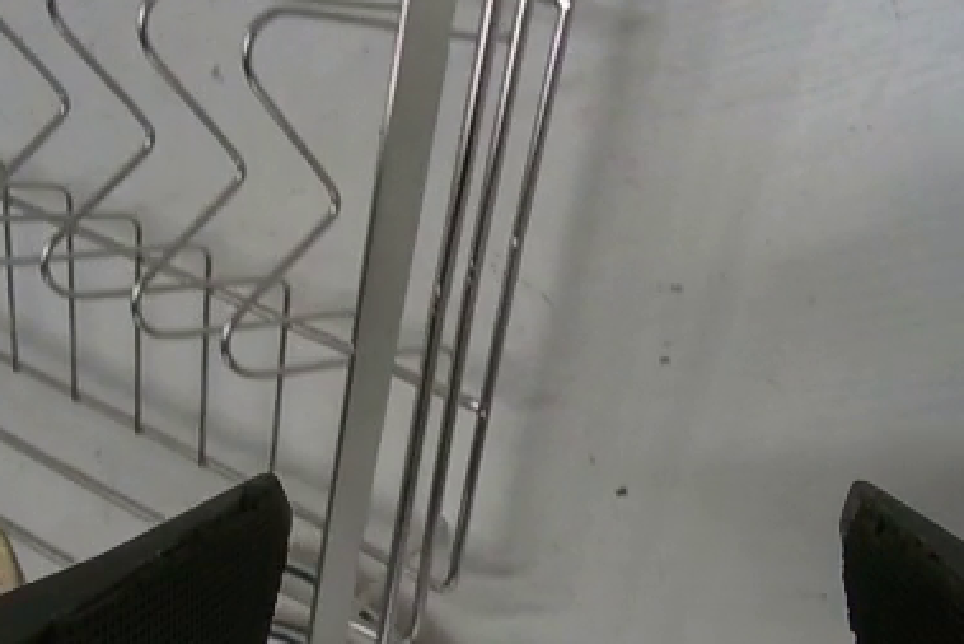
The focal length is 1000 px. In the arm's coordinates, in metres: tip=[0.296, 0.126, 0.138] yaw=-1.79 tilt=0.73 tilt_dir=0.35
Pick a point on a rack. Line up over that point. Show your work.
Rack: at (125, 92)
Spot straight below the gripper: (793, 335)
Error right in the image ~ -0.230 m
Error up in the image ~ 0.059 m
Image right, in the arm's axes = (cos(yaw), sin(yaw)) = (cos(-1.79), sin(-1.79)) = (-0.217, -0.976)
Image up, in the arm's axes = (-sin(yaw), cos(yaw)) = (0.976, -0.217)
Move = error right * image right + error up * image up = -0.230 * (-0.217, -0.976) + 0.059 * (0.976, -0.217) = (0.107, 0.212) m
New position = tip + move = (0.296, 0.126) + (0.107, 0.212) = (0.403, 0.338) m
Distance to move = sqrt(0.107**2 + 0.212**2) = 0.237 m
Already lined up (within 0.02 m)? 0.237 >= 0.02, so no
